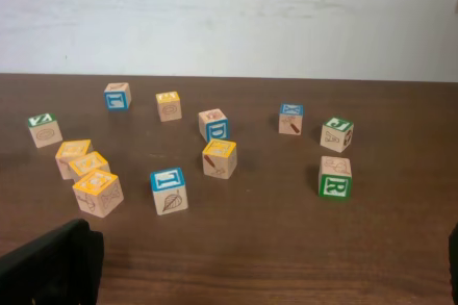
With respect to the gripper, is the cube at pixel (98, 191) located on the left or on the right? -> Left.
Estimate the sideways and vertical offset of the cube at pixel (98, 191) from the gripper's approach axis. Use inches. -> Left 5.9 inches; down 4.8 inches.
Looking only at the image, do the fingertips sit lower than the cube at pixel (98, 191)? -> Yes.
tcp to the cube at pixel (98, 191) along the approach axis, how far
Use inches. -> 7.3 inches.
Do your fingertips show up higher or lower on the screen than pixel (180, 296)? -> Higher.
